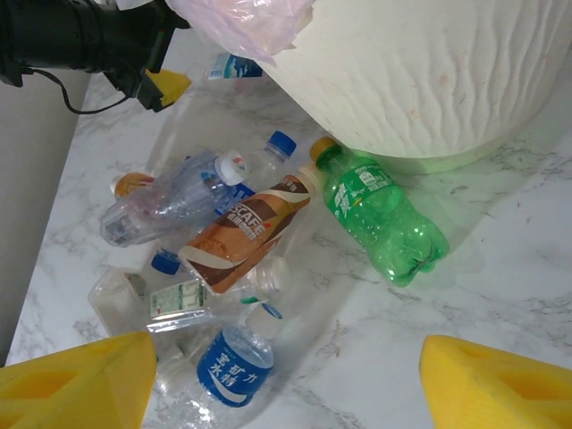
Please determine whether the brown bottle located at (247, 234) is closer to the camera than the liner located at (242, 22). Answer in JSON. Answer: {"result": false}
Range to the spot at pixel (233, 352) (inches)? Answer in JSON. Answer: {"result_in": 12.4}
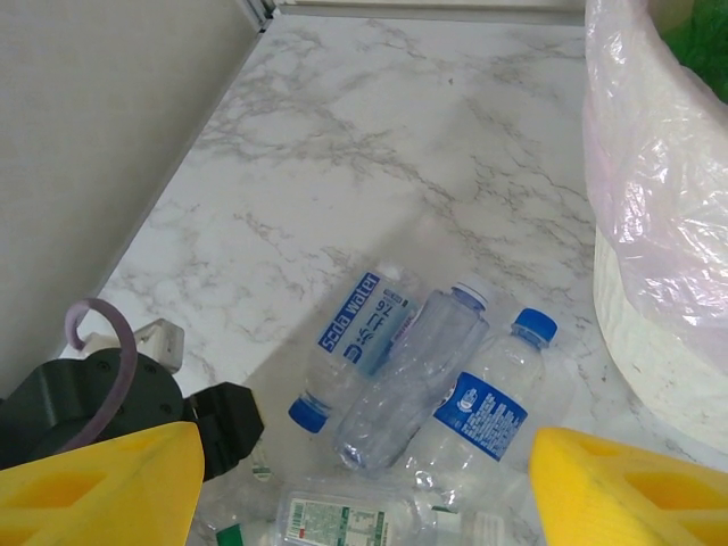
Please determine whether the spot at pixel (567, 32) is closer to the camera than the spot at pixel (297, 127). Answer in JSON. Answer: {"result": true}
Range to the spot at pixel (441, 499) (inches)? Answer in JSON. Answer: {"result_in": 12.3}
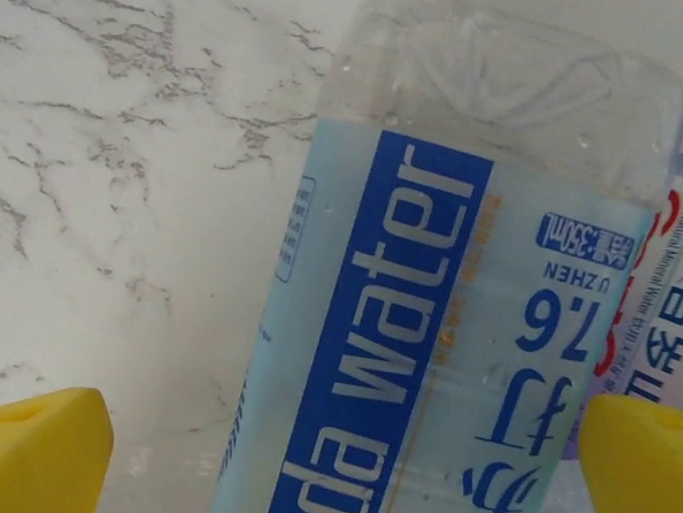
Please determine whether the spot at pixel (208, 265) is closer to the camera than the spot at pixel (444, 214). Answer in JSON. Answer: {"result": false}
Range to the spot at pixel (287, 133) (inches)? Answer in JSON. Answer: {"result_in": 5.0}
